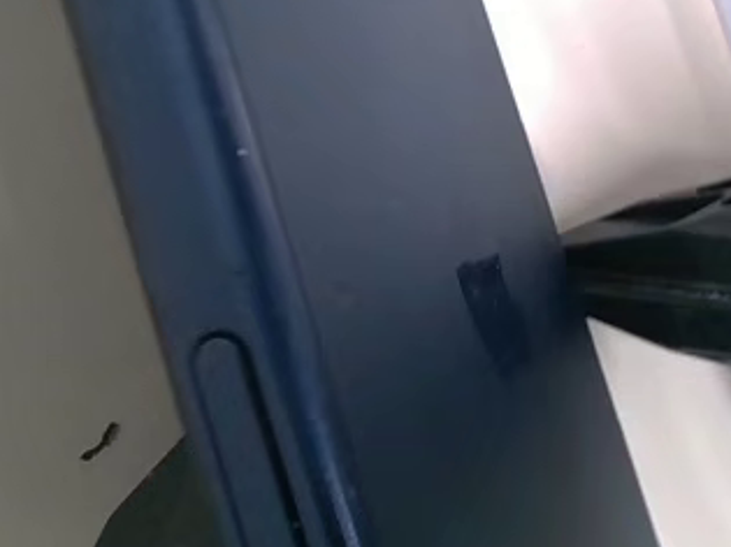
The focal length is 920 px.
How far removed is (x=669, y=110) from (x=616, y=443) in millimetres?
74

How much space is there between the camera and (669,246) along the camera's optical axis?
12.1 centimetres

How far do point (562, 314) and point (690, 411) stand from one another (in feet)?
0.157

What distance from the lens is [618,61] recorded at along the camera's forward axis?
16.9cm

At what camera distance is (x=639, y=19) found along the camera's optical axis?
0.176 m

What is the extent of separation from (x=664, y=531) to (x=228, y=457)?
4.42 inches

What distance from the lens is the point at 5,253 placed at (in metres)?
0.101

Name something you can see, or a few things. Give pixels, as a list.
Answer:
- phone (395,258)

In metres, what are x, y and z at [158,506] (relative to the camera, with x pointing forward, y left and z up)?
(0.074, 0.016, -0.018)

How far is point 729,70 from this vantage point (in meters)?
0.191

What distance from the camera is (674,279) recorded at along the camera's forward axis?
0.122 meters

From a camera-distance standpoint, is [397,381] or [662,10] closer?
[397,381]

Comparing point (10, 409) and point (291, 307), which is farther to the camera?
point (10, 409)

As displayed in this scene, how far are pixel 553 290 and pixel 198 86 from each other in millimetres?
80

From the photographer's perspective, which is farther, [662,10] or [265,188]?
[662,10]

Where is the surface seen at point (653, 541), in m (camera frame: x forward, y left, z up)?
(0.146, -0.047, -0.044)

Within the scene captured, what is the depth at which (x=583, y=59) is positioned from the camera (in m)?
0.163

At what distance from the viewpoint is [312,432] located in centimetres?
6.1
